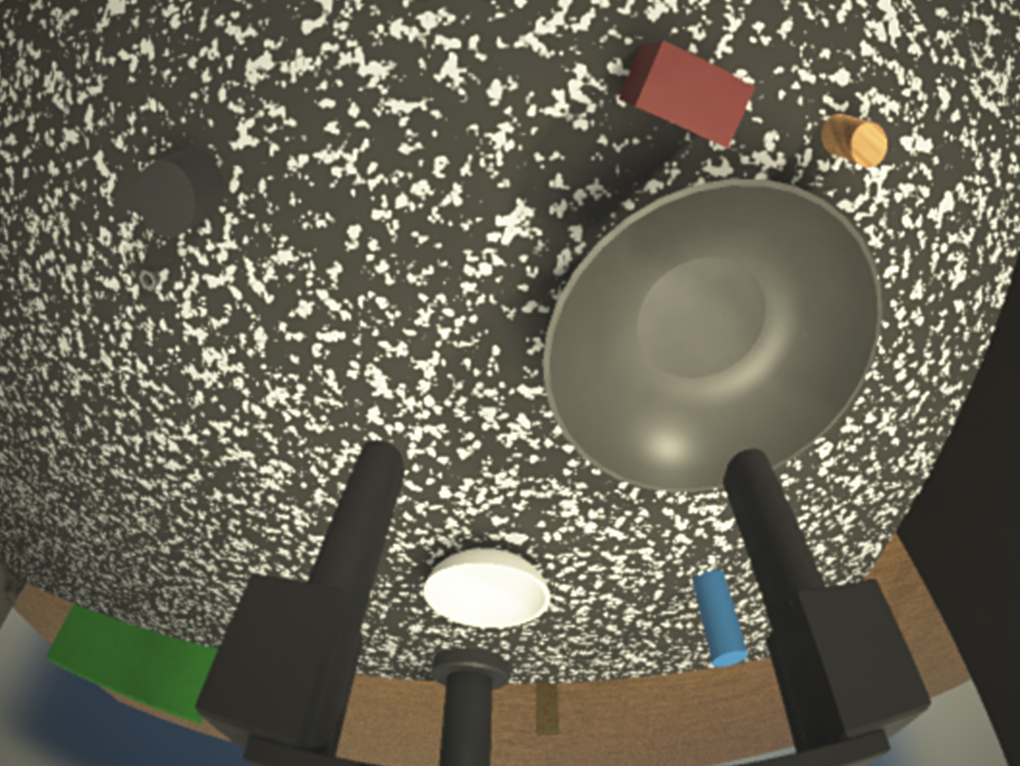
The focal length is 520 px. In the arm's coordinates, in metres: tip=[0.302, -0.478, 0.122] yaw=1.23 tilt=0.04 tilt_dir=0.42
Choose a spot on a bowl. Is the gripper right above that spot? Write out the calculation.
Bowl: pixel (712, 334)
Where the gripper would land: (555, 327)
Gap right in the image ≈ 0.095 m
Gap up in the image ≈ -0.027 m
Image right, in the arm's axes = (cos(yaw), sin(yaw)) = (cos(1.23), sin(1.23)) = (0.334, 0.942)
Image up, in the arm's axes = (-sin(yaw), cos(yaw)) = (-0.942, 0.334)
Move = gap right * image right + gap up * image up = 0.095 * (0.334, 0.942) + (-0.027) * (-0.942, 0.334) = (0.057, 0.080) m
Target = tip + move = (0.302, -0.478) + (0.057, 0.080) = (0.359, -0.398) m
Length of the move = sqrt(0.057^2 + 0.080^2) = 0.098 m
Lined up (within 0.02 m)? 0.098 >= 0.02, so no
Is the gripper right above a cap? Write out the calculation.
Cap: pixel (180, 191)
Where the gripper would land: (555, 327)
Gap right in the image ≈ -0.191 m
Gap up in the image ≈ 0.067 m
Image right, in the arm's axes = (cos(yaw), sin(yaw)) = (cos(1.23), sin(1.23)) = (0.334, 0.942)
Image up, in the arm's axes = (-sin(yaw), cos(yaw)) = (-0.942, 0.334)
Move = gap right * image right + gap up * image up = -0.191 * (0.334, 0.942) + 0.067 * (-0.942, 0.334) = (-0.127, -0.158) m
Target = tip + move = (0.302, -0.478) + (-0.127, -0.158) = (0.175, -0.636) m
Length of the move = sqrt((-0.127)^2 + (-0.158)^2) = 0.203 m
Lined up (within 0.02 m)? 0.203 >= 0.02, so no
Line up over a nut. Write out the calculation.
Nut: pixel (147, 280)
Where the gripper would land: (555, 327)
Gap right in the image ≈ -0.258 m
Gap up in the image ≈ 0.006 m
Image right, in the arm's axes = (cos(yaw), sin(yaw)) = (cos(1.23), sin(1.23)) = (0.334, 0.942)
Image up, in the arm's axes = (-sin(yaw), cos(yaw)) = (-0.942, 0.334)
Move = gap right * image right + gap up * image up = -0.258 * (0.334, 0.942) + 0.006 * (-0.942, 0.334) = (-0.092, -0.241) m
Target = tip + move = (0.302, -0.478) + (-0.092, -0.241) = (0.210, -0.719) m
Length of the move = sqrt((-0.092)^2 + (-0.241)^2) = 0.258 m
Lined up before the move (within 0.02 m)? 0.258 >= 0.02, so no
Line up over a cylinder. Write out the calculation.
Cylinder: pixel (855, 139)
Where the gripper would land: (555, 327)
Gap right in the image ≈ 0.143 m
Gap up in the image ≈ 0.099 m
Image right, in the arm's axes = (cos(yaw), sin(yaw)) = (cos(1.23), sin(1.23)) = (0.334, 0.942)
Image up, in the arm's axes = (-sin(yaw), cos(yaw)) = (-0.942, 0.334)
Move = gap right * image right + gap up * image up = 0.143 * (0.334, 0.942) + 0.099 * (-0.942, 0.334) = (-0.045, 0.168) m
Target = tip + move = (0.302, -0.478) + (-0.045, 0.168) = (0.257, -0.310) m
Length of the move = sqrt((-0.045)^2 + 0.168^2) = 0.174 m
Lined up before the move (within 0.02 m)? 0.174 >= 0.02, so no
